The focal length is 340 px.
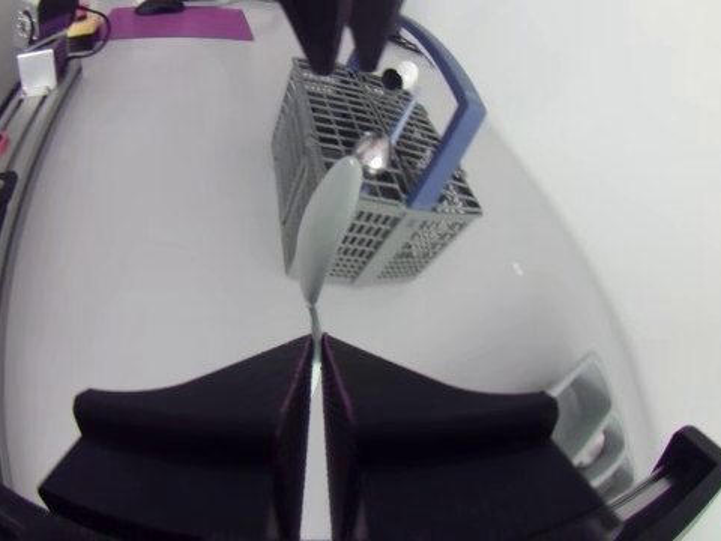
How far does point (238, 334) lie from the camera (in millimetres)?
263

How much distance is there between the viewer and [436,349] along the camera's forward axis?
33.7 cm

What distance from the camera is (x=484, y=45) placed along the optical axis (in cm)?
72.9

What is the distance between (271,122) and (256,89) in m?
0.095

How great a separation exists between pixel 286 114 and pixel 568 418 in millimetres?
509

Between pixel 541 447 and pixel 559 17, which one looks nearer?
pixel 541 447

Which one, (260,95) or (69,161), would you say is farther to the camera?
(260,95)

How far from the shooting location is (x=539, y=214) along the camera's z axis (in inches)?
24.33

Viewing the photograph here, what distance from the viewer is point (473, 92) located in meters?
0.190

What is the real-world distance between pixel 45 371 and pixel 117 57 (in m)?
0.526

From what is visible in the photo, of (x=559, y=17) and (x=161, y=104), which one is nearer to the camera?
(x=161, y=104)

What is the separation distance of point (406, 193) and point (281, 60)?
0.487m

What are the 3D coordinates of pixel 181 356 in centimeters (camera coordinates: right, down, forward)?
(-13.7, 6.9, 23.2)

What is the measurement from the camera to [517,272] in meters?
0.469

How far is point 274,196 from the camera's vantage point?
35.7cm

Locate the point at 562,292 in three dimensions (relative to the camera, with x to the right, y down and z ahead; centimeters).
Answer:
(34.2, 4.0, 50.4)

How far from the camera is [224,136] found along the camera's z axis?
37.8 centimetres

